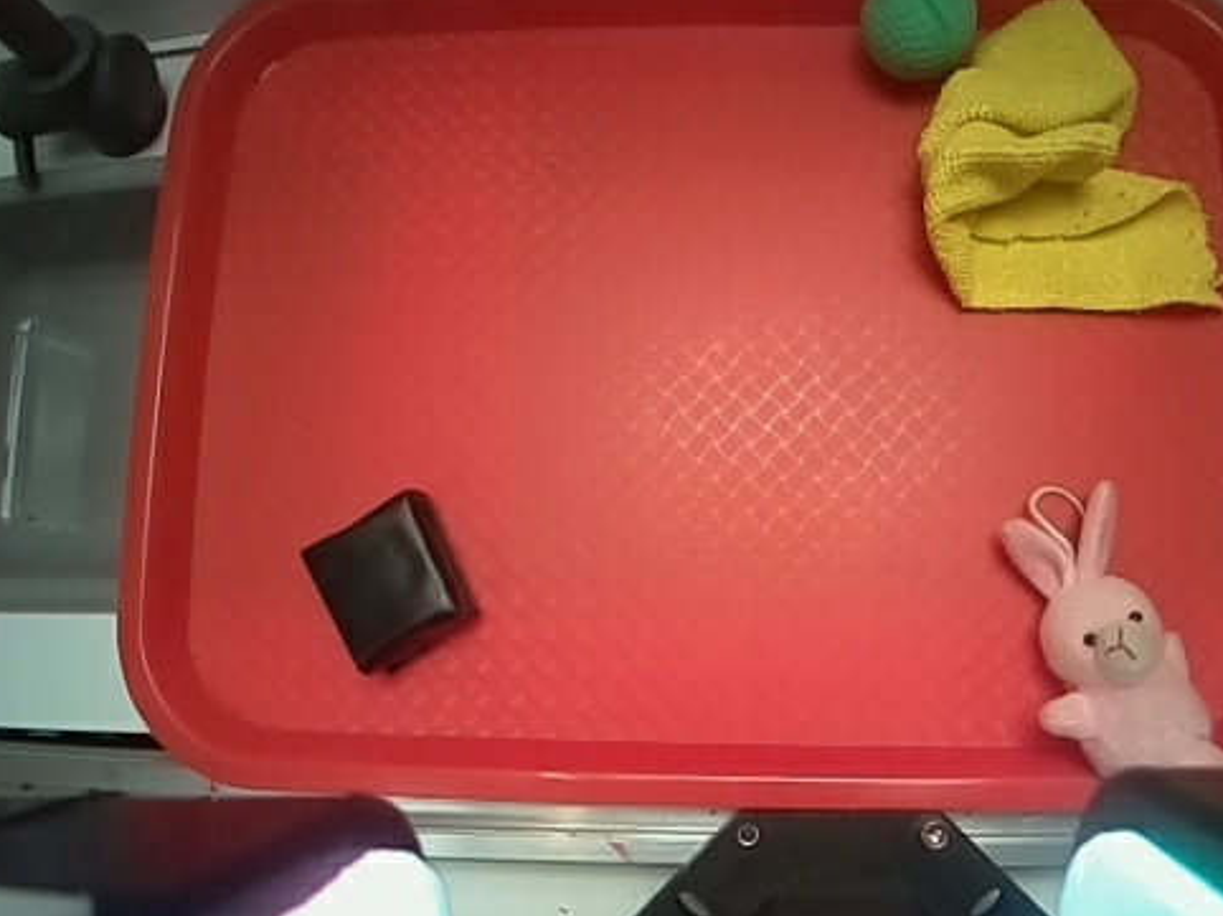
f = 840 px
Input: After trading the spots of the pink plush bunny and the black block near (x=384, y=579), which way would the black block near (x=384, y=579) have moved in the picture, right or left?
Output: right
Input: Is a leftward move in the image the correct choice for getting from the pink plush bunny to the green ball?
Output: yes
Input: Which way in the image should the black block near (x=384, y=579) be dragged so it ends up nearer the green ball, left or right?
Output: right
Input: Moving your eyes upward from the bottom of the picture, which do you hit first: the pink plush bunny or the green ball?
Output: the pink plush bunny
